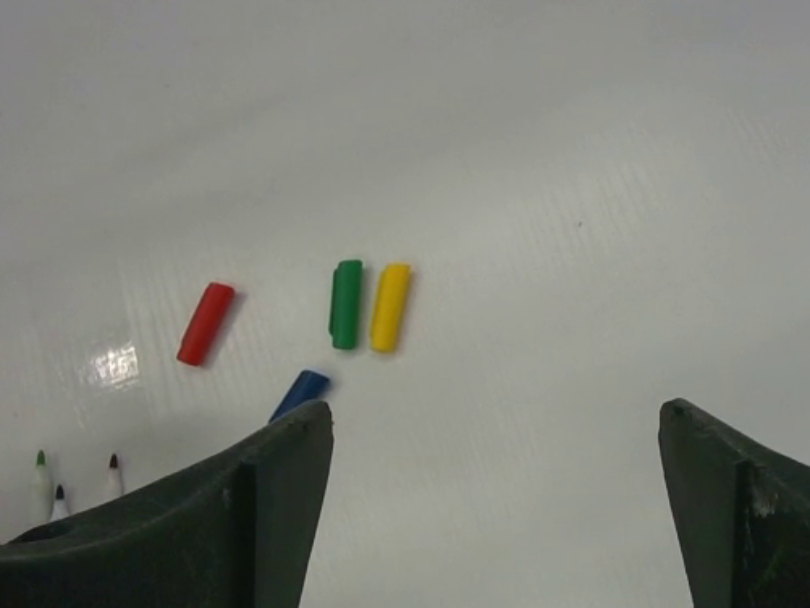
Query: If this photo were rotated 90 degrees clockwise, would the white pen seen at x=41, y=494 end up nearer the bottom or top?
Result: top
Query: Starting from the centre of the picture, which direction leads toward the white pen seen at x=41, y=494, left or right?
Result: left
